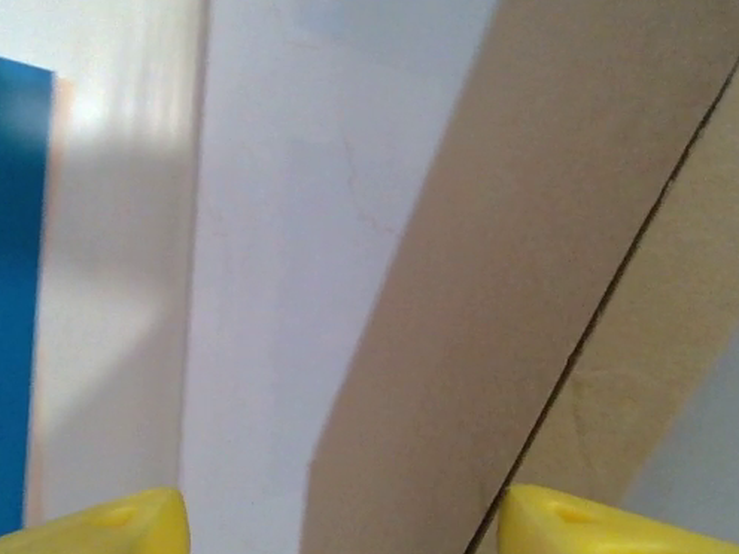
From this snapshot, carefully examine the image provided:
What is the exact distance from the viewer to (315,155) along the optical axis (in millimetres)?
419

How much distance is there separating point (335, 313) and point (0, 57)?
1.206 ft

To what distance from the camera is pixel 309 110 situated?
428 millimetres

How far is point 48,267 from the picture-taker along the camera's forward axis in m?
0.501

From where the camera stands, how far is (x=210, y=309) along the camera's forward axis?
51.9 centimetres

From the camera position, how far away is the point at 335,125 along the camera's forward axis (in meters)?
0.404

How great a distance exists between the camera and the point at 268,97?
0.472 m

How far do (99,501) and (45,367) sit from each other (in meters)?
0.139

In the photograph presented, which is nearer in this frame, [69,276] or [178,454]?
[69,276]

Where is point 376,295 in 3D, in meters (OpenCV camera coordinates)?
(0.004, 0.012, 0.361)

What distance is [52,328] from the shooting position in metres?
0.503

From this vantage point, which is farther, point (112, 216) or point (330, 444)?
point (112, 216)

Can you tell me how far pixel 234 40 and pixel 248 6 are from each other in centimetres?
3.2

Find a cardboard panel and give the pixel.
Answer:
(526, 285)

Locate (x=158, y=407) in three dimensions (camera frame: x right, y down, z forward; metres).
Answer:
(-0.210, 0.130, 0.567)

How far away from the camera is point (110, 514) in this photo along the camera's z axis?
0.280ft

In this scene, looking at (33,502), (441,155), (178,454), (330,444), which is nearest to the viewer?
(441,155)

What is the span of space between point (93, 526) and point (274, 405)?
1.200 ft
